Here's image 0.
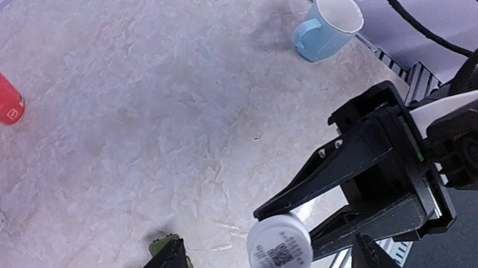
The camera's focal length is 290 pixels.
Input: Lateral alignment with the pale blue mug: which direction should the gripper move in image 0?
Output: right
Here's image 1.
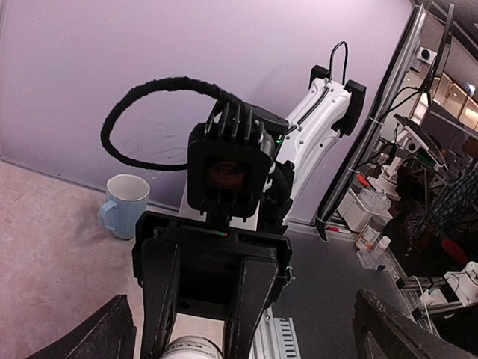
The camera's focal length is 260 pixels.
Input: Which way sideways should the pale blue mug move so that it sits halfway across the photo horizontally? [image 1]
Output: right
